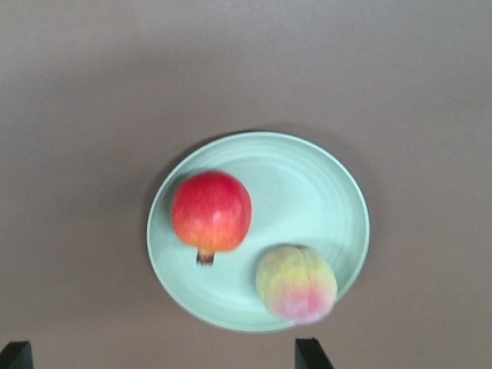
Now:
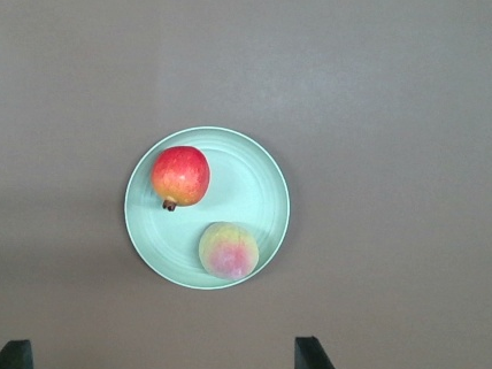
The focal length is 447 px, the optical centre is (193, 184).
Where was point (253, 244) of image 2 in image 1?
[327, 275]
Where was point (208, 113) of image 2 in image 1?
[233, 109]
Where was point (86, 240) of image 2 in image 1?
[115, 293]
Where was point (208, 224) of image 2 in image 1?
[262, 251]
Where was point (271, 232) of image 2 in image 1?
[347, 244]
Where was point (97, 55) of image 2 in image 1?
[61, 63]
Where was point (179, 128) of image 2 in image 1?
[200, 140]
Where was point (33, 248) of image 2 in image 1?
[57, 311]
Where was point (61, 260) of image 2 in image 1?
[92, 318]
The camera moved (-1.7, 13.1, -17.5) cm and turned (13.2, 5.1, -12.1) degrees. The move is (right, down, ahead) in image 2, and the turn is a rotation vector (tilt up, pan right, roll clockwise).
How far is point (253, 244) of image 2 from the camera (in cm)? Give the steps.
Same point in image 1: (327, 275)
Lens distortion: small
With the camera's turn undone = (327, 275) rotated by (-13.2, -5.1, 12.1) degrees = (260, 410)
Parallax in y = 410 - 244 = 166 px
Pixels from centre = 410 - 184 = 226 px
Depth = (focal length × move down - pixels from centre × move ahead) / parallax = (447 × 13.1 - 226 × (-17.5)) / 166 = (5855.7 - (-3955)) / 166 = 9810.7 / 166 = 59.1 cm
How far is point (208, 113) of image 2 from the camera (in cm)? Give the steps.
Same point in image 1: (233, 109)
Lens distortion: small
With the camera's turn undone = (233, 109) rotated by (-13.2, -5.1, 12.1) degrees = (197, 218)
Parallax in y = 218 - 113 = 105 px
Pixels from centre = 218 - 184 = 34 px
Depth = (focal length × move down - pixels from centre × move ahead) / parallax = (447 × 13.1 - 34 × (-17.5)) / 105 = (5855.7 - (-595)) / 105 = 6450.7 / 105 = 61.4 cm
